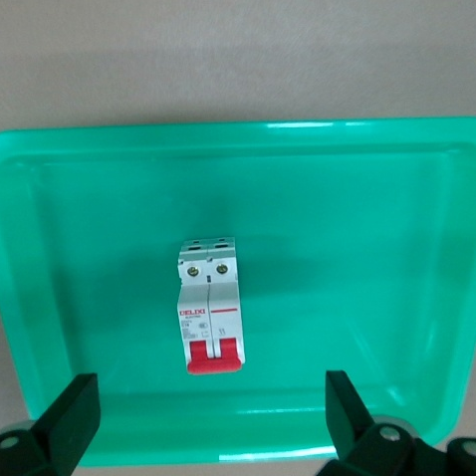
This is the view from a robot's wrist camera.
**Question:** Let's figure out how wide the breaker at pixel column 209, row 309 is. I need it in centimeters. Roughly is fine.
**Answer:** 4 centimeters or so.

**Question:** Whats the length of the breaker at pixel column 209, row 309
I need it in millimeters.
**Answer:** I'd guess 86 millimeters.

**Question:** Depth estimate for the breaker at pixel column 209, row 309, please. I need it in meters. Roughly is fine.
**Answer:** Depth: 0.22 meters.

